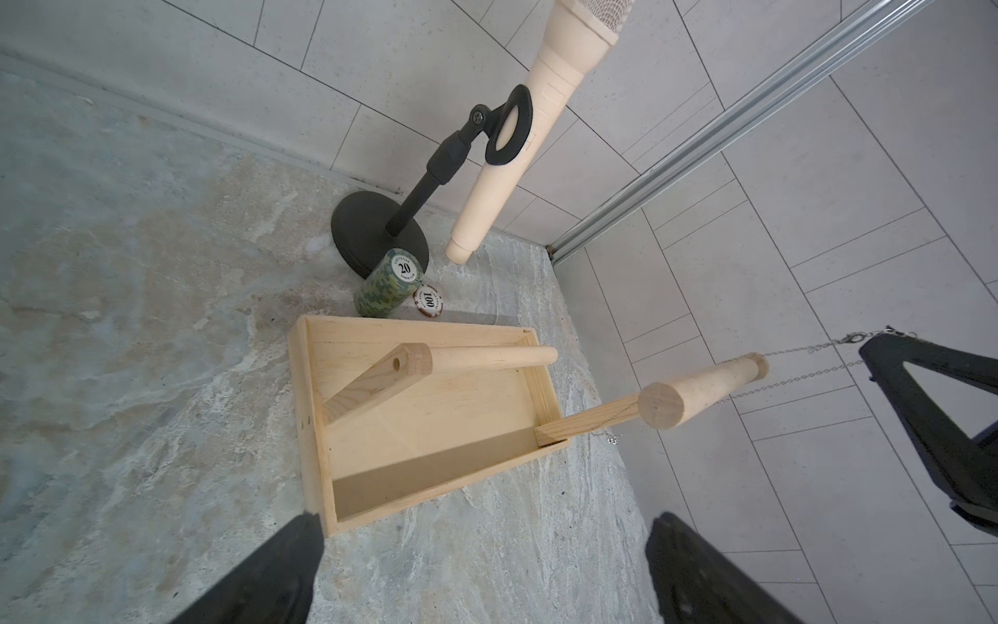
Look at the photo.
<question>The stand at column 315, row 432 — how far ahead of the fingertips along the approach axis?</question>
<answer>roughly 4.6 inches</answer>
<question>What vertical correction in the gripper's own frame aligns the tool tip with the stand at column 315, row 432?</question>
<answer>3.0 inches down</answer>
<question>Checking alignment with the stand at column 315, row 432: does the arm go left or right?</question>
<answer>left</answer>
